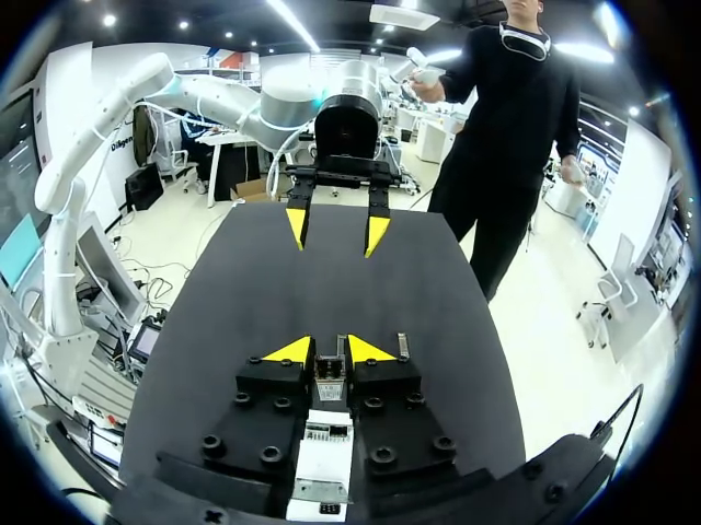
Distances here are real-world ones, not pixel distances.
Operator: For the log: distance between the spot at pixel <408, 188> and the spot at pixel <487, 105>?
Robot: 2016 millimeters.
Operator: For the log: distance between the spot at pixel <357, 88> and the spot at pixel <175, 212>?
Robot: 2643 millimeters.
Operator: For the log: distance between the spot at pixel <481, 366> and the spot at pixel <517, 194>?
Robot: 599 millimeters.
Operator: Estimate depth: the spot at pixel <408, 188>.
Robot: 2468 millimeters.
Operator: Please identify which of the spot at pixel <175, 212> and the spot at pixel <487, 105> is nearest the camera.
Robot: The spot at pixel <487, 105>.
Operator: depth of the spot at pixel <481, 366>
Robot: 318 millimeters.
